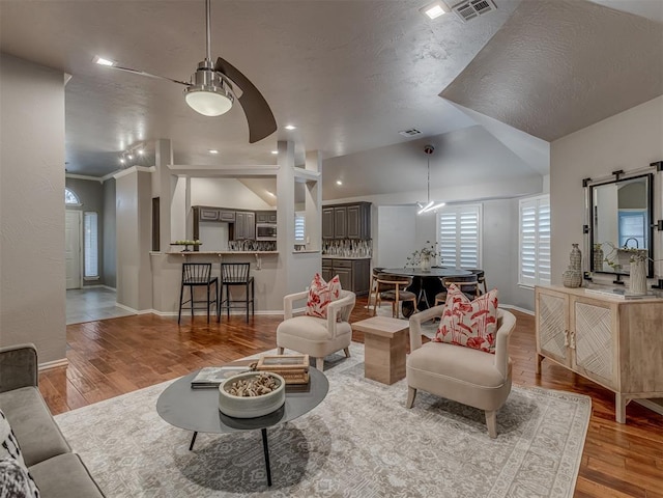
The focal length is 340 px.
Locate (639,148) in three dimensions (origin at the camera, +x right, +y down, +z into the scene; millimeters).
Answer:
(2547, -826, 2840)

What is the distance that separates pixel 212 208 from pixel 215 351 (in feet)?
17.3

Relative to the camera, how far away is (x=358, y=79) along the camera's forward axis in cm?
357

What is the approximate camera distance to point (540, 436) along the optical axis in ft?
7.41

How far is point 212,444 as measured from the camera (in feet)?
7.07

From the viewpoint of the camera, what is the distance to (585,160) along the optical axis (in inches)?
136

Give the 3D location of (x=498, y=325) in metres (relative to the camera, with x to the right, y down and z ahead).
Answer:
(1.35, 0.62, 2.78)

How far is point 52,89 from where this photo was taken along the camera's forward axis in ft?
11.0

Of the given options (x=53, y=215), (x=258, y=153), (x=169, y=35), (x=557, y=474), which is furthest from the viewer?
(x=258, y=153)

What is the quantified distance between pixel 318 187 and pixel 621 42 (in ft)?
15.1

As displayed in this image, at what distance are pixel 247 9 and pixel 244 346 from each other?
339 cm

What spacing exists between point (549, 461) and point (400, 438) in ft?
2.81

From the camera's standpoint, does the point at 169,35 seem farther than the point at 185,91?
Yes

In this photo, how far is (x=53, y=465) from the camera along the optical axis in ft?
4.15

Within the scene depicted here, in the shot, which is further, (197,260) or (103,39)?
(197,260)

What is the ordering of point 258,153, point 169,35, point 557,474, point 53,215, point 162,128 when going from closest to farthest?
1. point 557,474
2. point 169,35
3. point 53,215
4. point 162,128
5. point 258,153

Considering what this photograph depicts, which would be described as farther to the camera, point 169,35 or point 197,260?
point 197,260

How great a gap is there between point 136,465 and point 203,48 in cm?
315

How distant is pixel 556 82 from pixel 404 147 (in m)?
3.37

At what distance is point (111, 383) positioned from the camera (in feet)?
10.2

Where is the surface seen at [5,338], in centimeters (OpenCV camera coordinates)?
(-296, 82, 313)

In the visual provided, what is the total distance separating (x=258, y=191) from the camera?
9.56 metres

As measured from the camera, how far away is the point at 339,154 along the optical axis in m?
6.59
